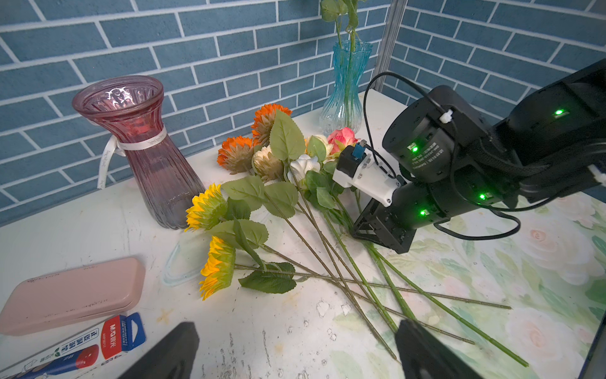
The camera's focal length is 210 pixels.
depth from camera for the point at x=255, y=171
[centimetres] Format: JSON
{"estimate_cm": 42.6}
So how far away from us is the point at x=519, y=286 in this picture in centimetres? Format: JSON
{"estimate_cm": 34.1}
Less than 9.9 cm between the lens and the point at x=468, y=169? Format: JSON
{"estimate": false}
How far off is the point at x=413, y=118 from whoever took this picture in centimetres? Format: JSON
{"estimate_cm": 19.7}
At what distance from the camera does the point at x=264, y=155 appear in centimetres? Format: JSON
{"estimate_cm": 41.4}
